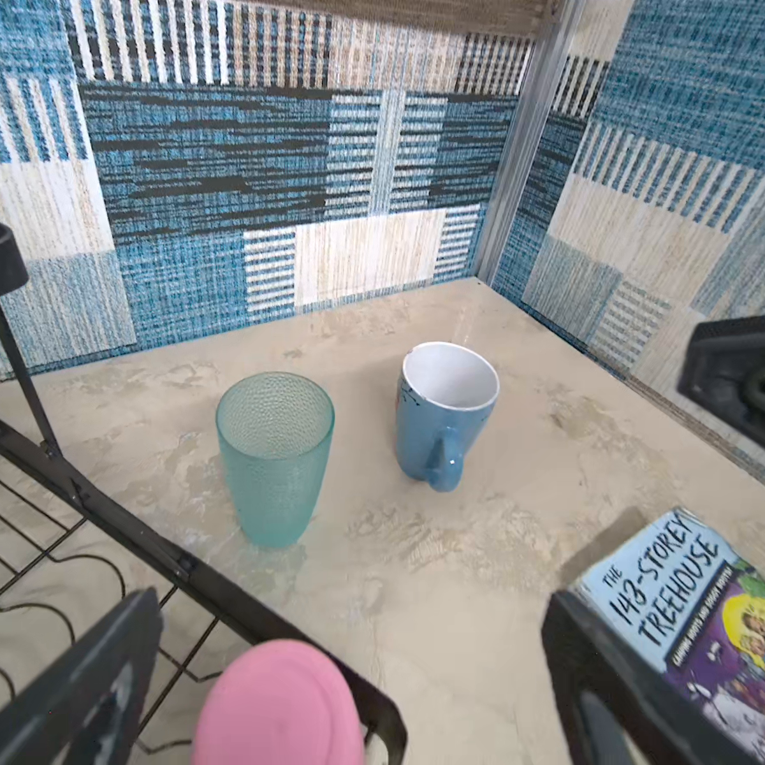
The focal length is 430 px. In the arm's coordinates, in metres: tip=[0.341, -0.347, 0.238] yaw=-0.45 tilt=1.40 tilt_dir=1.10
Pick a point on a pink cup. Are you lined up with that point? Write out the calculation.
Pink cup: at (276, 702)
Where the gripper would land if lowered vertically: (322, 746)
Offset right in the picture ~ -0.018 m
Offset up in the picture ~ 0.011 m
Picture right, in the arm's axes = (cos(yaw), sin(yaw)) = (cos(-0.45), sin(-0.45)) = (0.900, -0.435)
Picture up, in the arm's axes = (-sin(yaw), cos(yaw)) = (0.435, 0.900)
Move = offset right * picture right + offset up * picture up = -0.018 * (0.900, -0.435) + 0.011 * (0.435, 0.900) = (-0.011, 0.018) m
Goal = tip + move = (0.341, -0.347) + (-0.011, 0.018) = (0.330, -0.329) m
Distance to move = sqrt((-0.011)**2 + 0.018**2) = 0.021 m
Lined up (within 0.02 m)? 0.021 >= 0.02, so no
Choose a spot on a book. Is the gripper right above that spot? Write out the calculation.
Book: at (722, 635)
Where the gripper would land if lowered vertically: (322, 746)
Offset right in the picture ~ 0.281 m
Offset up in the picture ~ 0.089 m
Picture right, in the arm's axes = (cos(yaw), sin(yaw)) = (cos(-0.45), sin(-0.45)) = (0.900, -0.435)
Picture up, in the arm's axes = (-sin(yaw), cos(yaw)) = (0.435, 0.900)
Move = offset right * picture right + offset up * picture up = 0.281 * (0.900, -0.435) + 0.089 * (0.435, 0.900) = (0.292, -0.042) m
Goal = tip + move = (0.341, -0.347) + (0.292, -0.042) = (0.633, -0.389) m
Distance to move = sqrt(0.292**2 + (-0.042)**2) = 0.295 m
Lined up (within 0.02 m)? 0.295 >= 0.02, so no
